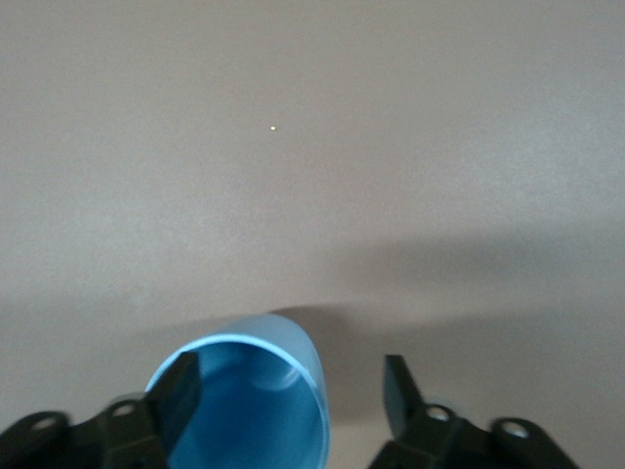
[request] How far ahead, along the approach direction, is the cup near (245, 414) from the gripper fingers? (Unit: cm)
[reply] 5.5 cm.
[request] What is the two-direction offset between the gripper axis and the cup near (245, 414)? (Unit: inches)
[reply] 1.2 in left / 1.9 in down.
